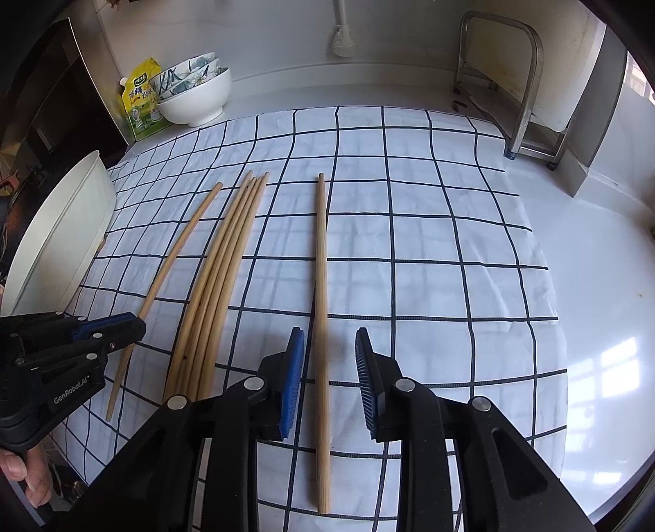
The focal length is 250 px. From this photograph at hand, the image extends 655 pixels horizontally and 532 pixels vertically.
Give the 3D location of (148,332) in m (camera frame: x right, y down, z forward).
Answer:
(-0.138, 0.041, 0.155)

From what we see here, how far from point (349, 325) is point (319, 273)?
1.52 inches

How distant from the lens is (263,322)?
0.150 meters

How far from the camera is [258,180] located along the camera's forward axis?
0.694 feet

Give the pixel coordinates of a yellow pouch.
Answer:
[141, 102]

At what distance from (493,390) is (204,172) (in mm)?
324

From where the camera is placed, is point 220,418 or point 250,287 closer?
point 220,418

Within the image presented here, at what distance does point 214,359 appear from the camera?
139 mm

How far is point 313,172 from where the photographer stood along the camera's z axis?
0.212 metres

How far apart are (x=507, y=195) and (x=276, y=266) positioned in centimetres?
20.7

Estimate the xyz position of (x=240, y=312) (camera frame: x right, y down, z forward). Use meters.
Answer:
(-0.057, 0.021, 0.155)

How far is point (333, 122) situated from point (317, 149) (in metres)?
0.037

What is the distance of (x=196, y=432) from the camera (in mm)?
60

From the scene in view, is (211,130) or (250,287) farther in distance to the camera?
(211,130)

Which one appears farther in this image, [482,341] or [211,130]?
[211,130]

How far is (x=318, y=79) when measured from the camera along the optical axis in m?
0.337

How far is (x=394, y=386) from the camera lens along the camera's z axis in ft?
0.252

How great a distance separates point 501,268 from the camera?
14.5cm
